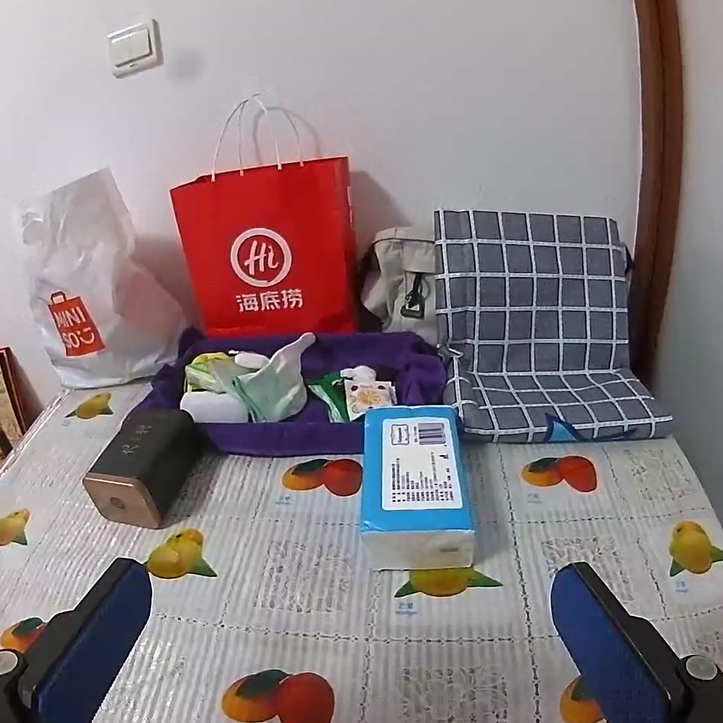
Prompt: What does the blue tissue pack measure across in millimeters? Tell me briefly.
Response: Maybe 88 millimeters.

Prompt: Between the barcode near (429, 434) and the blue tissue pack near (417, 520), what's the distance in millimeters? Tell me briefly.
Response: Looks like 103 millimeters.

Prompt: Measure the straight-line distance from the purple fabric tray near (311, 430) to the grey checked cushion near (532, 292). Measure in millimeters. Tell me briefly.
Response: Somewhere around 326 millimeters.

Prompt: What's the z-distance of the purple fabric tray from the camera in millimeters? Tell me briefly.
Response: About 499 millimeters.

Prompt: how far away is the grey checked cushion from the camera in this shot
Measure in millimeters. Tell me briefly.
Response: 550 millimeters, roughly.

